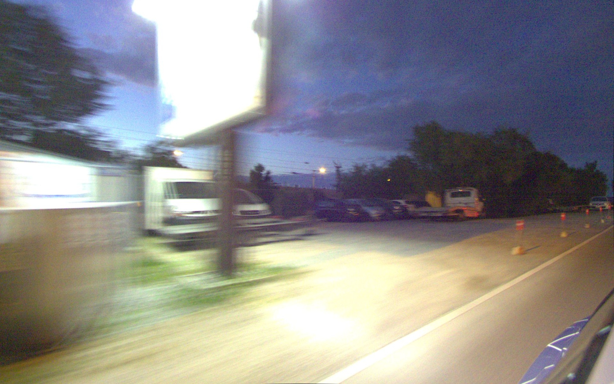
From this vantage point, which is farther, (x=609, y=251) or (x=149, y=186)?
(x=149, y=186)

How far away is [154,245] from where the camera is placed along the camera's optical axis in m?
9.09

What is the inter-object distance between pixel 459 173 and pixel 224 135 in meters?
24.7

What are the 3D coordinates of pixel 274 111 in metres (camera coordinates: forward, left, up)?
(4.76, 0.42, 1.10)

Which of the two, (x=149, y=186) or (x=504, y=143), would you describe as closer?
(x=149, y=186)

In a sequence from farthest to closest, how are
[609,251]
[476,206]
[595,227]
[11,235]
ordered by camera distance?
[476,206] > [595,227] > [609,251] > [11,235]

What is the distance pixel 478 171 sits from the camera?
983 inches

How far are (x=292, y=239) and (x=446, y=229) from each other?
781 cm

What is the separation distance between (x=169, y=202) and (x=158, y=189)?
4.65ft

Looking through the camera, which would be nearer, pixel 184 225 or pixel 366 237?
pixel 184 225

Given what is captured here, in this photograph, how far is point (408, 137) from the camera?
96.1 feet

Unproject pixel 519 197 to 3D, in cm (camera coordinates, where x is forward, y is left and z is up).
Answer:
(3068, -2096, -90)

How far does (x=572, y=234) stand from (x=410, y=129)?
57.9 ft

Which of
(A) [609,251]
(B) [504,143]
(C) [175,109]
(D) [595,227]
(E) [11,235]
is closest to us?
(E) [11,235]

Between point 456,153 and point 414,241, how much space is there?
16.2 meters

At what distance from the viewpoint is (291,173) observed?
42.1 meters

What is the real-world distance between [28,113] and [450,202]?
24320mm

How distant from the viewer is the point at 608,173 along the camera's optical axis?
47226 mm

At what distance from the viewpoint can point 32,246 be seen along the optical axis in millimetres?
3294

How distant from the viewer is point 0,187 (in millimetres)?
4094

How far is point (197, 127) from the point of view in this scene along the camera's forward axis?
6002 mm

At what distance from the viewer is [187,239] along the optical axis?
28.2ft

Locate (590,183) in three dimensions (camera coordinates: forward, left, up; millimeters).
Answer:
(44541, -40399, 635)
